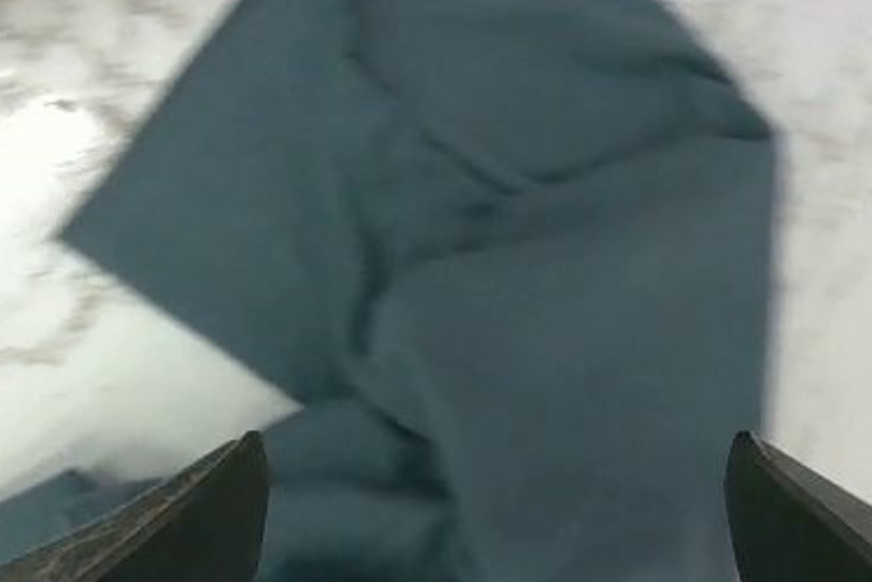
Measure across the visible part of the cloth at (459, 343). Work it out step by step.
Physical span ≈ 23.9 cm
Edge pixels: (193, 328), (764, 361)
Span in pixels = √((764 − 193)² + (361 − 328)²) = 572 px
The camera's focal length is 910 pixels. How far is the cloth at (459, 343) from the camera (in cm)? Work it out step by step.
Distance = focal length × physical span ÷ span in pixels = 910 × 23.9 ÷ 572 = 38.0 cm
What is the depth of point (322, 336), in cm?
36.2
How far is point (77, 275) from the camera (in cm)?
34.2
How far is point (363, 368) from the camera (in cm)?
34.5
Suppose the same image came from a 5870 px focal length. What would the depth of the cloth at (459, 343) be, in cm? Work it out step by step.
Distance = focal length × physical span ÷ span in pixels = 5870 × 23.9 ÷ 572 = 245.3 cm
